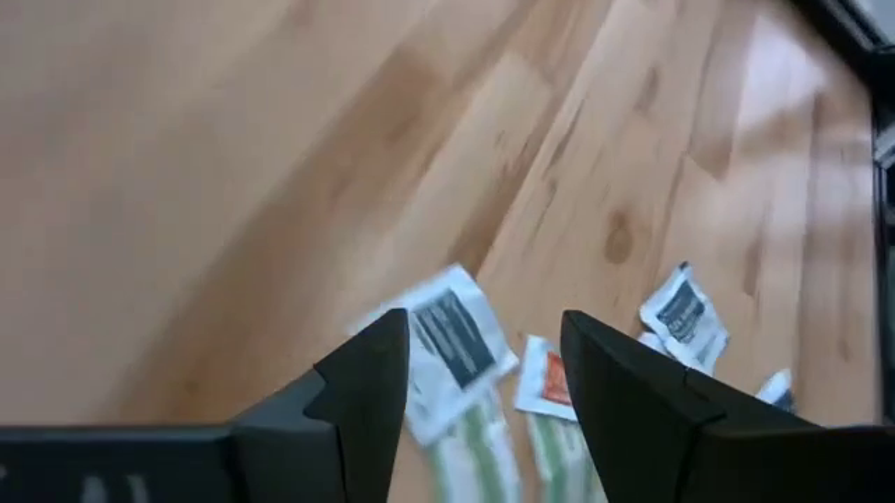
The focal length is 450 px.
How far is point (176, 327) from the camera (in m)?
0.143
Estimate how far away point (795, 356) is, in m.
0.292
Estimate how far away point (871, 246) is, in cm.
39.1
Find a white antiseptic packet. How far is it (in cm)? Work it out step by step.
Location: (462, 354)
Edges: (405, 292), (472, 404)
Size in the image = sqrt((472 - 405)**2 + (404 - 292)**2) = 131 px
Actual size ~ 5.1 cm
Depth = focal length * actual size / size in the image = 450 * 5.1 / 131 = 17.5 cm
